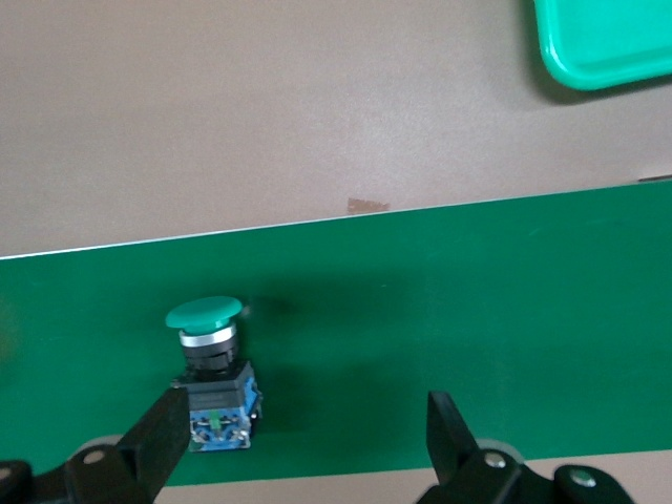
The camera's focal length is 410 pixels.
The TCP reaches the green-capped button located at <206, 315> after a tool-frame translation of 5.7 cm to the left, 2.2 cm up and 4.9 cm forward.
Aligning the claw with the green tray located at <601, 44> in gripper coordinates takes 18.7 cm to the right and 18.6 cm up.
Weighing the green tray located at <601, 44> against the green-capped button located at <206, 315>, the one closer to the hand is the green-capped button.
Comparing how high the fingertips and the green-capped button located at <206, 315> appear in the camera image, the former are lower.
